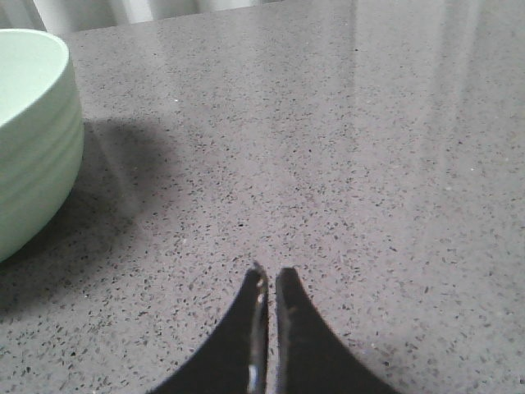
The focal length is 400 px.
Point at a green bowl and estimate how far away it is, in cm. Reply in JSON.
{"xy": [41, 114], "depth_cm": 19.6}
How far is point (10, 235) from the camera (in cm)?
20.9
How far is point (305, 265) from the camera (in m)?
0.221
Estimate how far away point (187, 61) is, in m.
0.453
